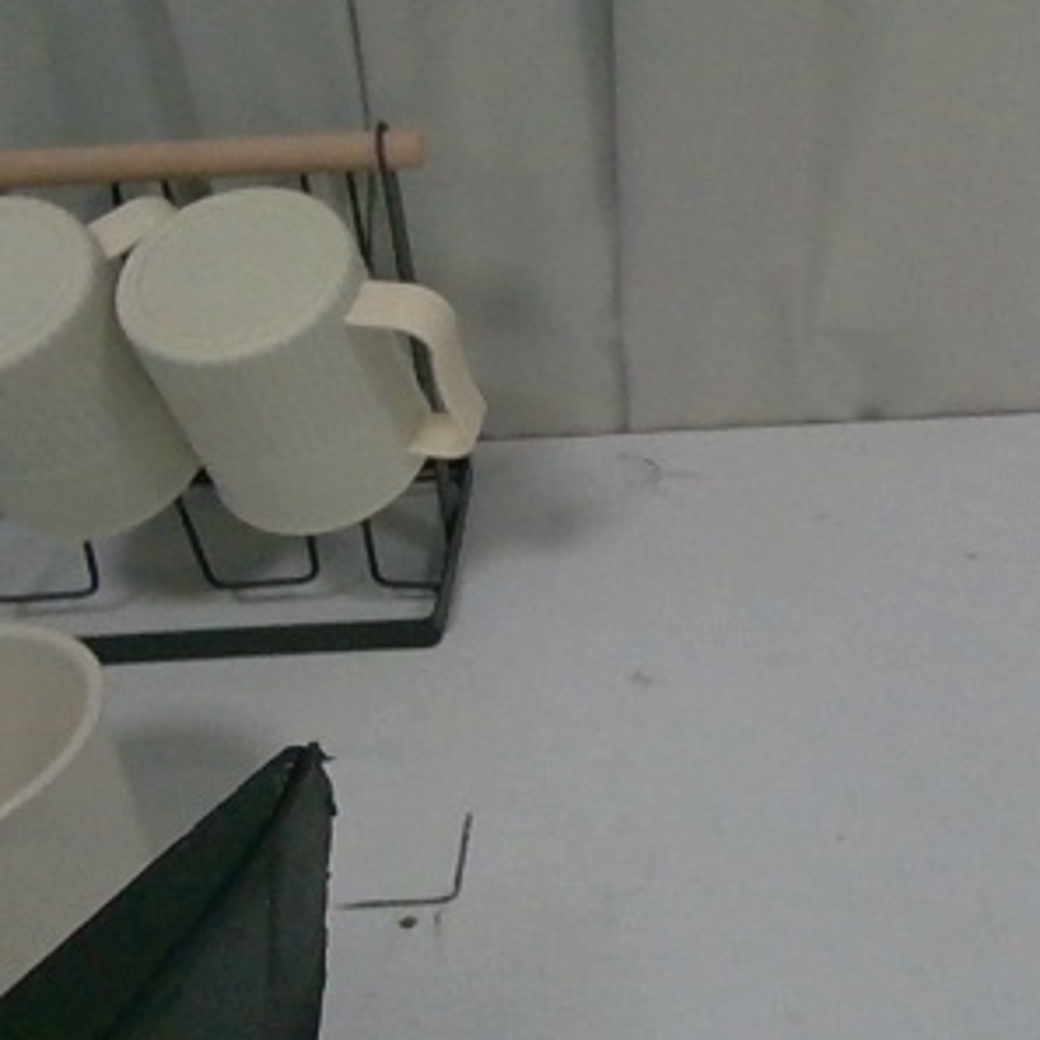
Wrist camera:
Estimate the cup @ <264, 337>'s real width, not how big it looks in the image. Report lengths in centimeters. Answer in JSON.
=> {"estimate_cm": 8.2}
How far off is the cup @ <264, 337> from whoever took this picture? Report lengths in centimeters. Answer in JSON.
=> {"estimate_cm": 42.3}
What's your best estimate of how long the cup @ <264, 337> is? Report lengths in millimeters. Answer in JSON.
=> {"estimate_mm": 117}
